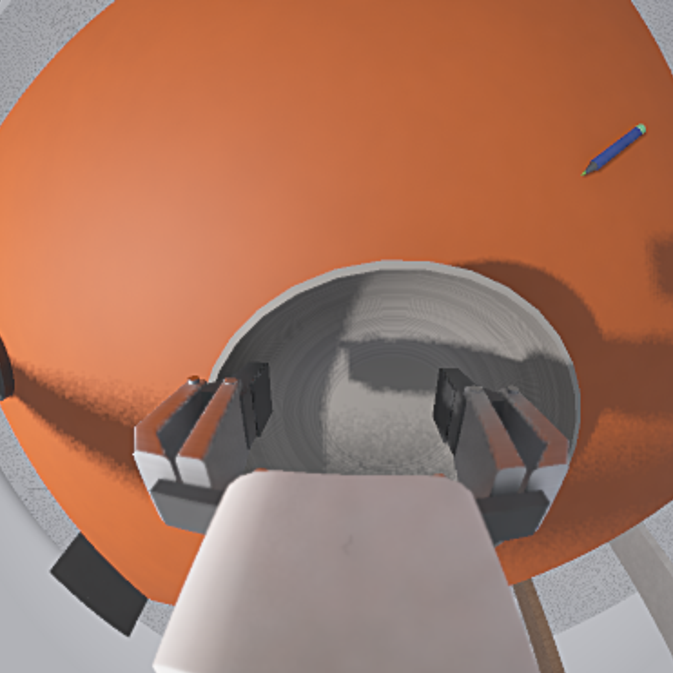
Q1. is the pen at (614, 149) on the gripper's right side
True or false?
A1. True.

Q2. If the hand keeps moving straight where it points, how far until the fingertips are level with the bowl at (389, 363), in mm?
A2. About 41 millimeters.

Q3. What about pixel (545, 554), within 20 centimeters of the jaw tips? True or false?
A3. False.

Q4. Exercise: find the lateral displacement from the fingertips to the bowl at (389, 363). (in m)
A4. Right 0.019 meters.

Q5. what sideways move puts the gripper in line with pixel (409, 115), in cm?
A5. Right 2.9 centimeters.

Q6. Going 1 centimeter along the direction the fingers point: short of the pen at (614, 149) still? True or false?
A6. True.

